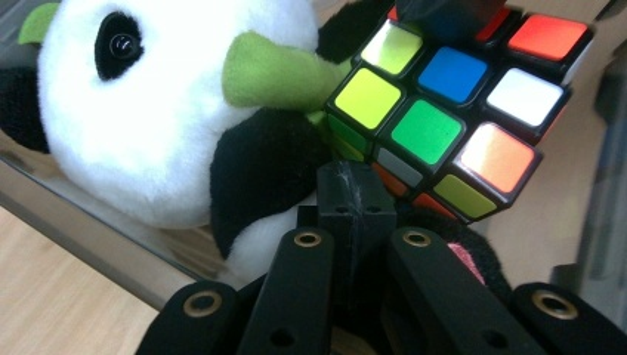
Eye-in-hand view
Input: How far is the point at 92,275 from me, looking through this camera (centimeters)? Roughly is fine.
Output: The point at 92,275 sits about 21 cm away.
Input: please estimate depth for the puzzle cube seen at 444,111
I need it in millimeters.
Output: Roughly 77 mm from the viewpoint.
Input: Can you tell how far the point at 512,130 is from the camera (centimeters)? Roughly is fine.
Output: The depth is 8 cm.
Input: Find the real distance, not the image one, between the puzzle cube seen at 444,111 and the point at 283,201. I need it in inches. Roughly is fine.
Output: About 2 in, straight-line.
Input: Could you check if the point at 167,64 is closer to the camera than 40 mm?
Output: No.
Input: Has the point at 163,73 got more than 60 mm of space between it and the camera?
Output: Yes.
